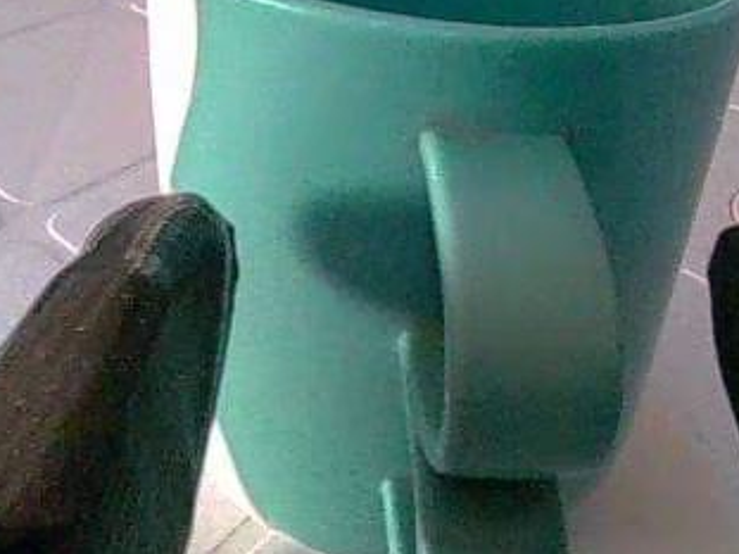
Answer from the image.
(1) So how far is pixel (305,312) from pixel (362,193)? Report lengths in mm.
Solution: 19
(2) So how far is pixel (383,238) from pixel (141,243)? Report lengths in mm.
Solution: 32
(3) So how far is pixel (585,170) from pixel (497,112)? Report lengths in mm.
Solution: 13
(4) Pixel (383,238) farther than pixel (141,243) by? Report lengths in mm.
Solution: 24
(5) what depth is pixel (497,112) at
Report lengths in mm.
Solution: 101
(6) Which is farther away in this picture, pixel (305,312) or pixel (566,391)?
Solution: pixel (305,312)
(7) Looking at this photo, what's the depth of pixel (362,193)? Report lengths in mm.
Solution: 107
